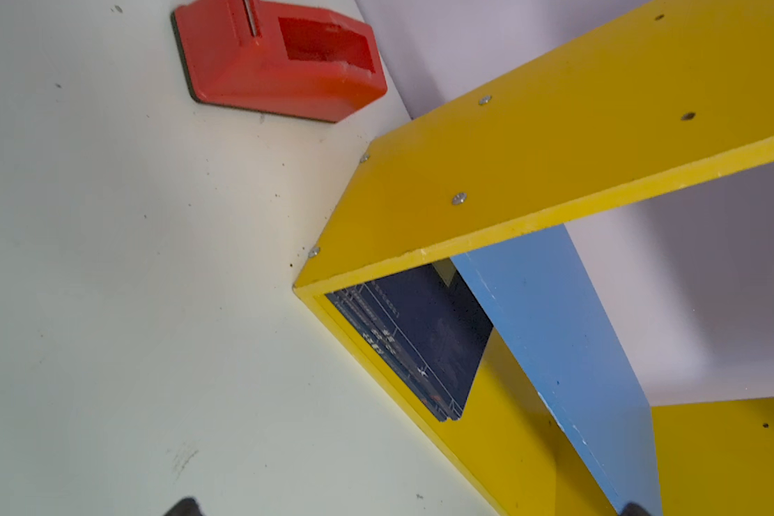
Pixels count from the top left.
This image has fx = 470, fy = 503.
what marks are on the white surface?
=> It has scattered small dark specks and a faint scuff mark.
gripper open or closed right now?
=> It looks open, with two dark tips set well apart at the bottom edge of the photo.
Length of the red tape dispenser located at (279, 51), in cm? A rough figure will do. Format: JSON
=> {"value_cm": 16}
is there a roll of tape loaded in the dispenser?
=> No, the roll slot in the tape dispenser looks empty.
